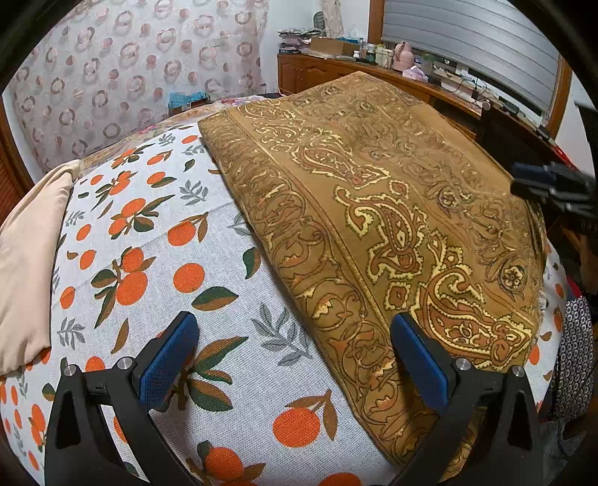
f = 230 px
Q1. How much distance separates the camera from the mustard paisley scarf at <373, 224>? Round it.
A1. Roughly 11 centimeters.

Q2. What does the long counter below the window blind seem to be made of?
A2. Brown wood

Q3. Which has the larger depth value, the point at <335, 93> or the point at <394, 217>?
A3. The point at <335, 93> is farther.

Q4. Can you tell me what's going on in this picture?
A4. A two-fingered gripper with blue pads faces a patterned golden-brown cloth laid over a white fabric printed with oranges and leaves, with a curtain and a cluttered counter behind.

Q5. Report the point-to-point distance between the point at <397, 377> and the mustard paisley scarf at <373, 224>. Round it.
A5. My estimate is 8 centimeters.

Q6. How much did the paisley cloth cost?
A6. I can't tell its price from the photo.

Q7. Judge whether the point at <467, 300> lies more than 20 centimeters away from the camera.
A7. No.

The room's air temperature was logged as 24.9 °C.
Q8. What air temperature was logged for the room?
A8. It was logged as 24.9 °C.

